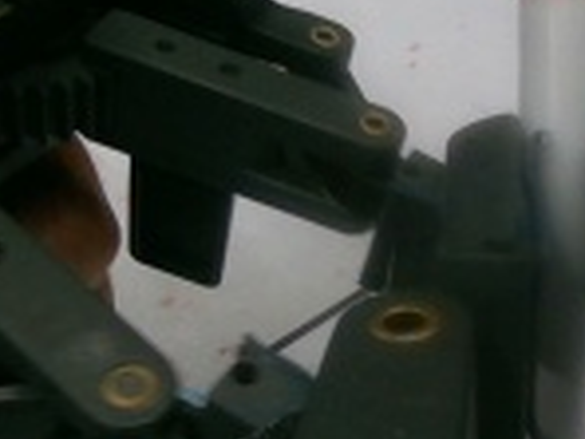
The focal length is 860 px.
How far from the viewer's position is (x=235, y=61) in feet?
0.47

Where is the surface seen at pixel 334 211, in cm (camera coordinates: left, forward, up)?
(-0.7, 14.2, 0.1)

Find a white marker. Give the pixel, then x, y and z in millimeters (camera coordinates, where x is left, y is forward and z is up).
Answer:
[563, 156], at (-28, 86, 7)

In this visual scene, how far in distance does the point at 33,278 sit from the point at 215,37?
0.210ft

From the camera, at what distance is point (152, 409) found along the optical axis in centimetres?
9.8

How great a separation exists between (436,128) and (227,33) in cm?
16.8

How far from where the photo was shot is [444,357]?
0.204 feet

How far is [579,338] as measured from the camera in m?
0.09

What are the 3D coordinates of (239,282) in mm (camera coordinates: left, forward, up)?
(15, 278, -19)

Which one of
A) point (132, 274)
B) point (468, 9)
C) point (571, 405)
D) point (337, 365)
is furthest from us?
point (468, 9)

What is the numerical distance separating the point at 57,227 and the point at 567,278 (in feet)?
0.32

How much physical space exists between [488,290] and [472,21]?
0.30 metres

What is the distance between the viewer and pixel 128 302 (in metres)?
0.28

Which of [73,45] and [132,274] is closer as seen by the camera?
[73,45]

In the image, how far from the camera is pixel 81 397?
0.321ft

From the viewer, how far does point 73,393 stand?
0.10 m

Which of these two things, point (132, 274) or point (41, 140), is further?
point (132, 274)

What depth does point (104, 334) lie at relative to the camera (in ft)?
0.34
